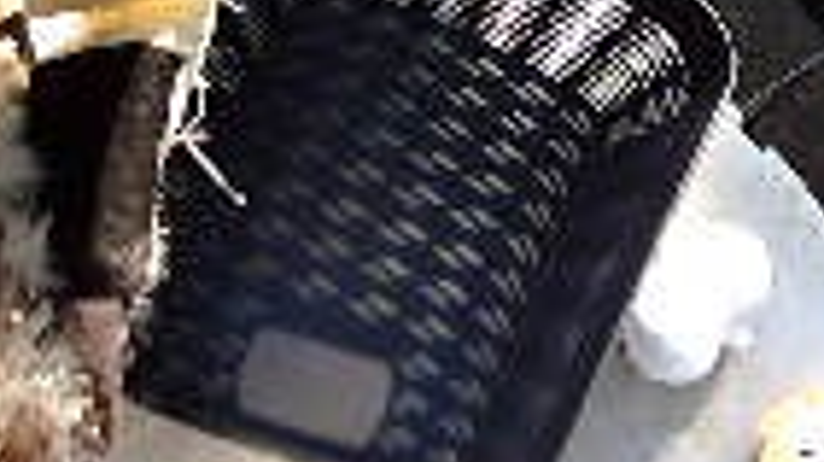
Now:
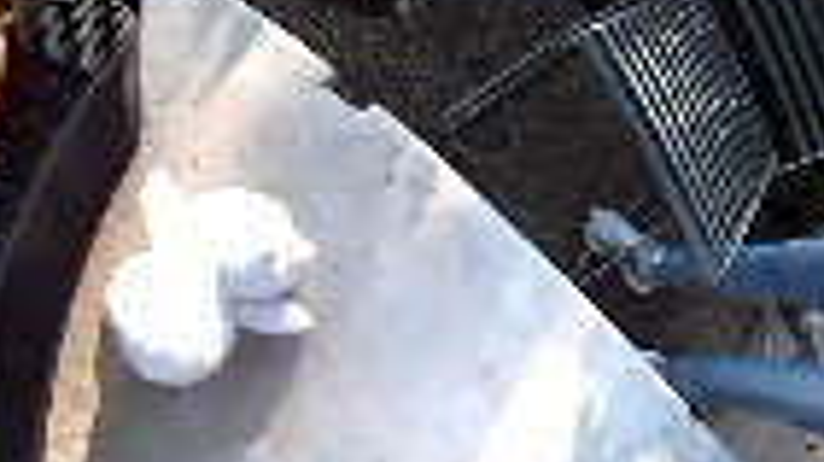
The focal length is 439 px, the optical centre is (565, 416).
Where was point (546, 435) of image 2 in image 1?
out of view
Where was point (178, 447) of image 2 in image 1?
[623, 433]
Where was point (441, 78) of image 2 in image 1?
hidden
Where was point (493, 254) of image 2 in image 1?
out of view
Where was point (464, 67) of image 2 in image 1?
hidden
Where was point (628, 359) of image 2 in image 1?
out of view
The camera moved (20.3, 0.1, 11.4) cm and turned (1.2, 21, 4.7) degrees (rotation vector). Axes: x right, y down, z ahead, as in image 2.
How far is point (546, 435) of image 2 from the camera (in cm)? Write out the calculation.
Same point in image 1: out of view, so can't triangulate
Depth ≈ 49.0 cm
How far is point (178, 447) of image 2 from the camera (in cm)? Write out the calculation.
Same point in image 1: (623, 433)
Lens distortion: too large to triangulate
Depth ≈ 26.2 cm
